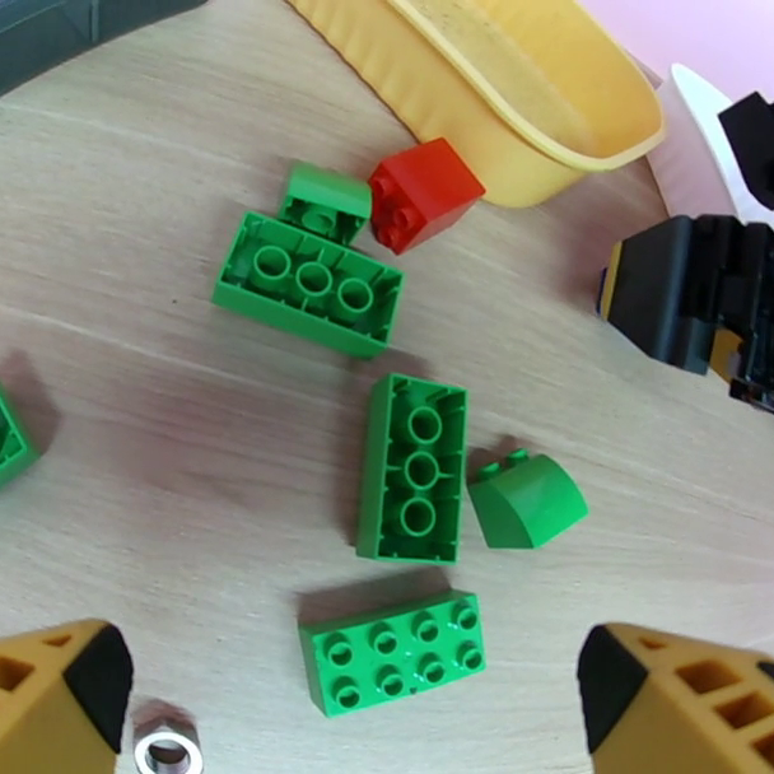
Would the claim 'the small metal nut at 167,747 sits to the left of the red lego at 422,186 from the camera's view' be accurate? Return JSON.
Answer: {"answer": "yes"}
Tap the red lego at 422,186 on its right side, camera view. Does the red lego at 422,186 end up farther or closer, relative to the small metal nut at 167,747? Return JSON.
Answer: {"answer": "closer"}
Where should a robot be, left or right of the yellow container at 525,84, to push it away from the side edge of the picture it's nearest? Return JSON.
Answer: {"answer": "right"}
